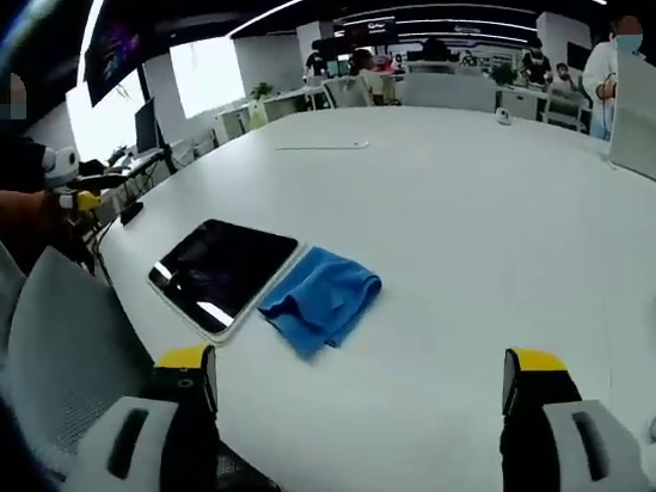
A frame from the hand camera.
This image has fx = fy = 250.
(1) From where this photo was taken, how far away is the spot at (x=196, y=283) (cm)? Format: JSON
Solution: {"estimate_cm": 29.2}
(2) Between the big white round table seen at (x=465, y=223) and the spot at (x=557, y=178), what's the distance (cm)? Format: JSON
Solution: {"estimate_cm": 29.8}
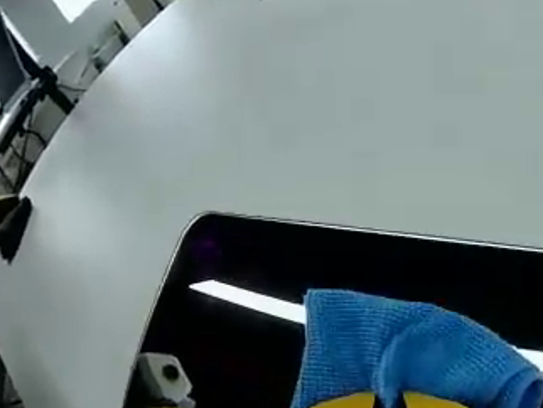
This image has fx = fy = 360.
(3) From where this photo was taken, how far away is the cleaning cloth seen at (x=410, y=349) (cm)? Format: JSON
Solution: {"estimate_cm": 9.9}
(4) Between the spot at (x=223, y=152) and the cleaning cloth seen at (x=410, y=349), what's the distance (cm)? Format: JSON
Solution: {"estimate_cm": 20.2}
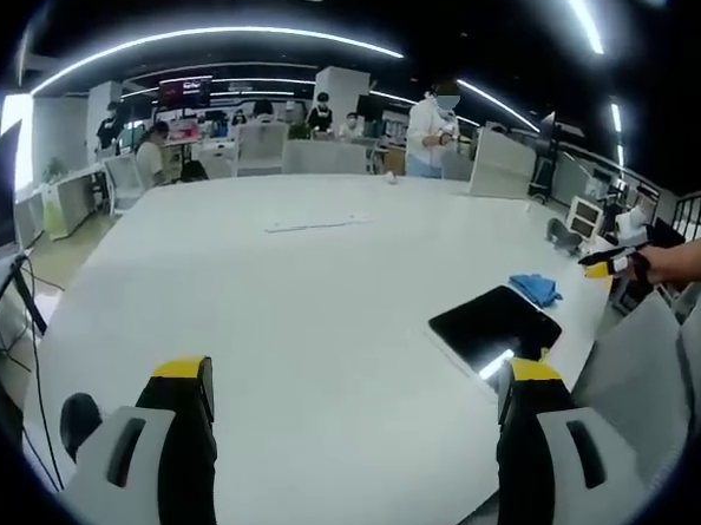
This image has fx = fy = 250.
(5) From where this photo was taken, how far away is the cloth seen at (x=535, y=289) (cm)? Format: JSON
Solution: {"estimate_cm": 42.6}
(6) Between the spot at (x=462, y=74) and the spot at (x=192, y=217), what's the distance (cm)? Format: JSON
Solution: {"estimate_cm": 442.6}
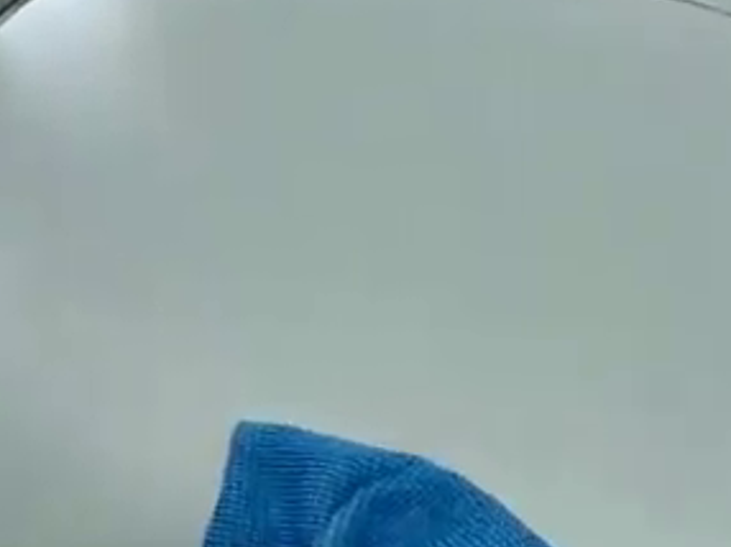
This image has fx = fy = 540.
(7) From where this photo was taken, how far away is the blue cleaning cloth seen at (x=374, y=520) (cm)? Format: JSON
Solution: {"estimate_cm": 10.6}
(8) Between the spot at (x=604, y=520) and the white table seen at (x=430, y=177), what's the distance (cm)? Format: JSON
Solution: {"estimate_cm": 13.7}
